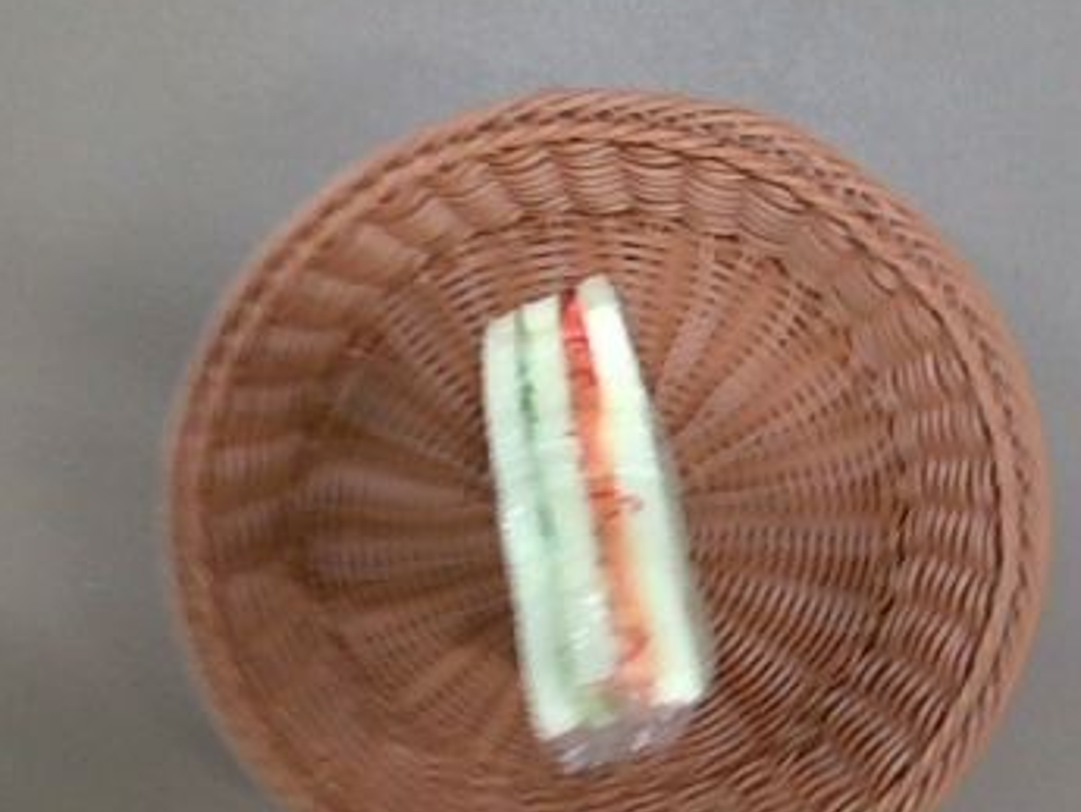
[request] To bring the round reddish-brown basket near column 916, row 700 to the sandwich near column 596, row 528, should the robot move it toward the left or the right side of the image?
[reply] left
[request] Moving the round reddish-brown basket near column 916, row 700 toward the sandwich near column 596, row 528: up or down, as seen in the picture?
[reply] up
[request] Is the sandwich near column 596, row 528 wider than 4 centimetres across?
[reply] yes
